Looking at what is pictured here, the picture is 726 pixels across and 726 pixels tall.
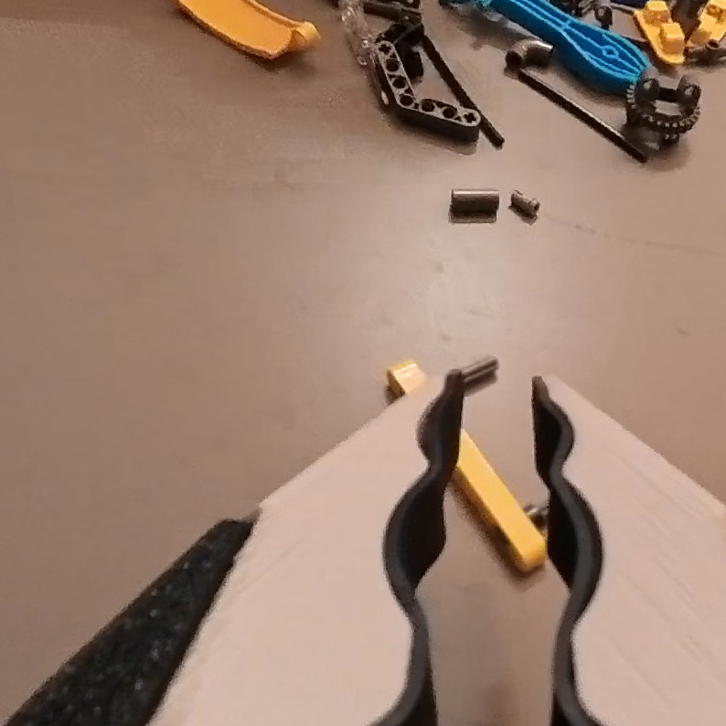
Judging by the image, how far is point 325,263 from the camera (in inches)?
9.80

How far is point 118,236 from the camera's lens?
256 mm

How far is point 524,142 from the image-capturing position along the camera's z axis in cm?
28.5

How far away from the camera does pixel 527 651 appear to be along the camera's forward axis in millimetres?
172

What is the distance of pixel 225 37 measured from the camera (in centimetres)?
30.9

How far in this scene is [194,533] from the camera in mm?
195
